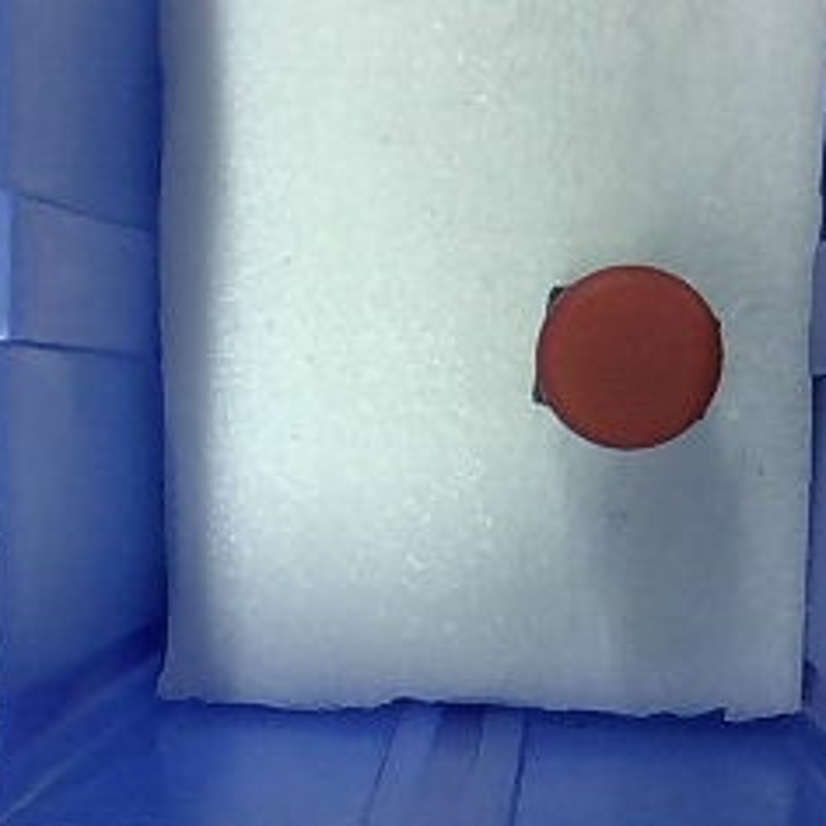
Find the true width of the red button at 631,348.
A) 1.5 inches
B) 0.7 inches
A) 1.5 inches
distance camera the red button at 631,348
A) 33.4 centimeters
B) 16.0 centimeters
A) 33.4 centimeters
